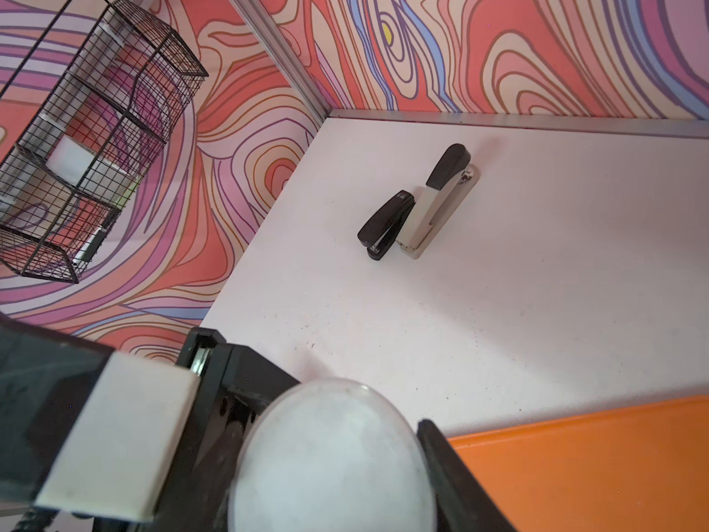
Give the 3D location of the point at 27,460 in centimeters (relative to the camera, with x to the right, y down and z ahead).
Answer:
(-6.7, 3.7, 5.8)

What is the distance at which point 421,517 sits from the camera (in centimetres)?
7.2

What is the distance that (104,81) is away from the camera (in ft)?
1.50

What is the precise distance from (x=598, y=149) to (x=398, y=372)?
35.4 centimetres

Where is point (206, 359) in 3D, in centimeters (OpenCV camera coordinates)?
(-7.7, 4.5, 15.2)

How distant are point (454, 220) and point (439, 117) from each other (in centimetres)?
21.8

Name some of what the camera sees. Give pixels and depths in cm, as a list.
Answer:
- orange tray (619, 464): 27.2 cm

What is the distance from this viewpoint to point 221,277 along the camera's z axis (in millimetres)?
730

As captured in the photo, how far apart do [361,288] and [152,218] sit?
1.479 ft

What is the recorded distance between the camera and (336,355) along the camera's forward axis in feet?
1.48

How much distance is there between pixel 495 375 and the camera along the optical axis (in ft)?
1.13

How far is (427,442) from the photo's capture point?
0.08 m

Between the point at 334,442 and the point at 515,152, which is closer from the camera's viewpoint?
the point at 334,442

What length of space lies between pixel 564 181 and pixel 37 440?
0.48m

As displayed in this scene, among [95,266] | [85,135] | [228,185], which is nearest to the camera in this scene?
[85,135]

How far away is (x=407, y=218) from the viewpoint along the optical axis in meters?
0.44

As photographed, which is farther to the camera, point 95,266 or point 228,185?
point 228,185

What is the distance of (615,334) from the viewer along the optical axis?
1.020 ft
